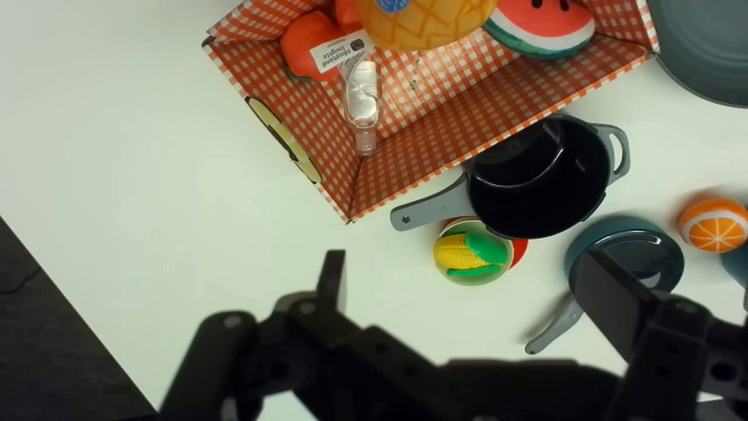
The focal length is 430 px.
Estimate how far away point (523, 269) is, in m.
0.504
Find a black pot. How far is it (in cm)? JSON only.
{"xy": [537, 199], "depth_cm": 41.9}
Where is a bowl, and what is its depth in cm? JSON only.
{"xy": [471, 280], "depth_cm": 45.2}
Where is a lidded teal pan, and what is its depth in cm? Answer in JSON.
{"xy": [636, 252], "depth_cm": 44.7}
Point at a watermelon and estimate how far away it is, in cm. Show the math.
Pixel: (544, 27)
Edge pixels: (484, 29), (594, 29)
Size in the image = 594 - 484 = 110 px
Physical size ≈ 7.8 cm
Distance from the camera = focal length · physical size / size in the image = 430 · 7.8 / 110 = 30.5 cm
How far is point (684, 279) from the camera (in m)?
0.498
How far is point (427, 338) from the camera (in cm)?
56.8
